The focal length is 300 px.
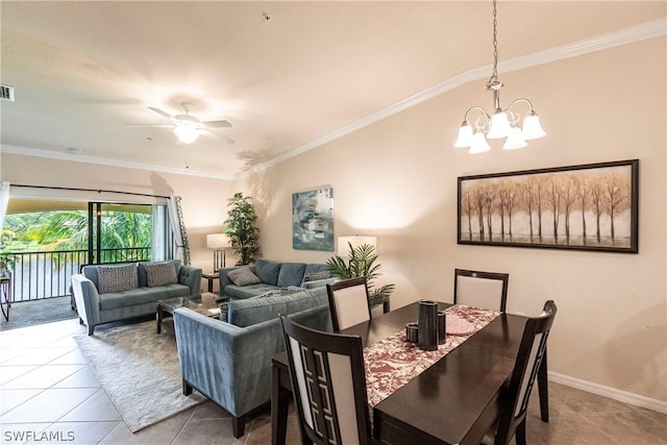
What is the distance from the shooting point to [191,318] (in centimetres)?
234

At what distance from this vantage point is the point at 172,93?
3.19 meters

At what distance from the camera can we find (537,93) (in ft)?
9.64

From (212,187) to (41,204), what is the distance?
279cm

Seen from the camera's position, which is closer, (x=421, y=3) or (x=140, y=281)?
(x=421, y=3)

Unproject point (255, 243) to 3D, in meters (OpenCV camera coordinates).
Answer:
(-1.64, 0.44, 6.27)

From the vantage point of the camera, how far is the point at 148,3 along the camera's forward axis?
79.4 inches

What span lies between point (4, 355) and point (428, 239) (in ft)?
16.3

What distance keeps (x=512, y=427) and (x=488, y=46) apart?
120 inches

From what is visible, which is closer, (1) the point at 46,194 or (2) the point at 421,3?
(2) the point at 421,3

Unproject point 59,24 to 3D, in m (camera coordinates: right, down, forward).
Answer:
(-1.99, -1.44, 2.16)

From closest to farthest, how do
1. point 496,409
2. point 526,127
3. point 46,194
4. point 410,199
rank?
1. point 496,409
2. point 526,127
3. point 410,199
4. point 46,194

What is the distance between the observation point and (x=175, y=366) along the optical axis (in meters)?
3.09

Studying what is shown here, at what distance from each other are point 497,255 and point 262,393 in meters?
2.65

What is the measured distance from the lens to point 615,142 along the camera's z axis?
259 centimetres

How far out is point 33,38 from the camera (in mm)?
2293

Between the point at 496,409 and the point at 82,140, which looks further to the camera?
the point at 82,140

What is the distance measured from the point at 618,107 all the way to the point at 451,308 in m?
2.27

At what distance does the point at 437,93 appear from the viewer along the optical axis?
360 centimetres

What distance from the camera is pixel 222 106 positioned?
362cm

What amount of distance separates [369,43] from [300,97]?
1.15m

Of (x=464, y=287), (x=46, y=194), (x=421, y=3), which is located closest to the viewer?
(x=421, y=3)

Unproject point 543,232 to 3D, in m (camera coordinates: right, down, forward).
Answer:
(2.05, 0.10, 2.90)
